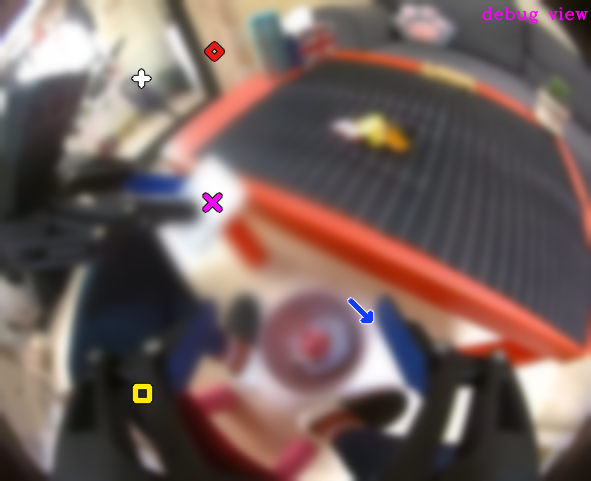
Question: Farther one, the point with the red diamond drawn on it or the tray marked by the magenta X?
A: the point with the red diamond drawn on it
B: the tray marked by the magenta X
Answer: A

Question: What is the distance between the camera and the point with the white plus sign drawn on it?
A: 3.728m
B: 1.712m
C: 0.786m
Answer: B

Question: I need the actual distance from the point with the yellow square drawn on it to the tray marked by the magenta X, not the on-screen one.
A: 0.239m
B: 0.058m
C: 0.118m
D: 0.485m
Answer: C

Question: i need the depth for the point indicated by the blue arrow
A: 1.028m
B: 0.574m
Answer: B

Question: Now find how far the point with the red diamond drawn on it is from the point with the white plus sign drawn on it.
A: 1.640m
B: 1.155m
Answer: A

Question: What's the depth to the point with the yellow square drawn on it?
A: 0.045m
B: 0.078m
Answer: A

